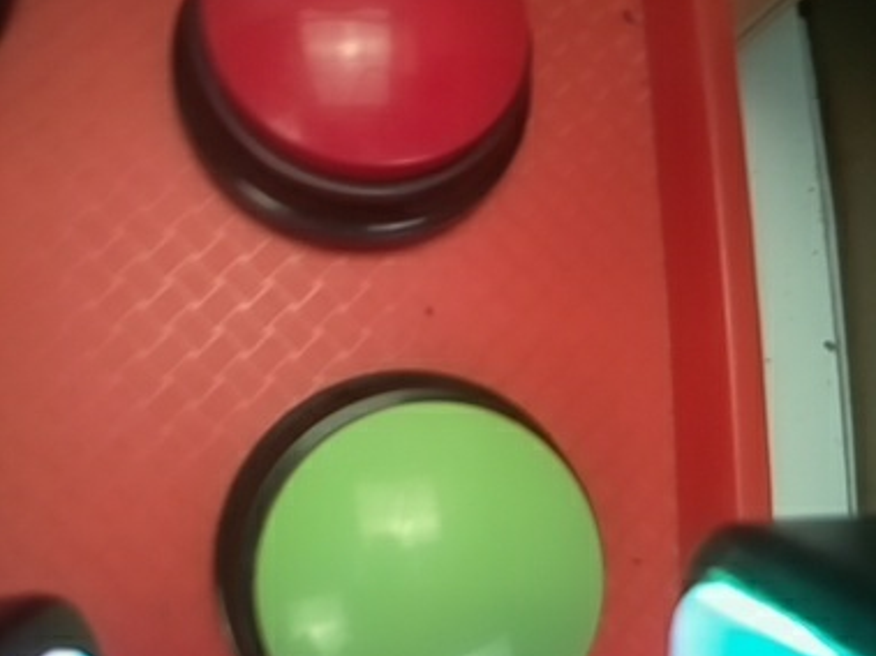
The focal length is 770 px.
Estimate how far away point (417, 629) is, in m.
0.144
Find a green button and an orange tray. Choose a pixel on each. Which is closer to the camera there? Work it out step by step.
Green button: at (424, 578), depth ≈ 14.5 cm
Orange tray: at (641, 243), depth ≈ 19.8 cm
Depths: 14.5 < 19.8
Closer to the camera: green button
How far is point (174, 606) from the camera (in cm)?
16.8
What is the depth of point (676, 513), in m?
0.191
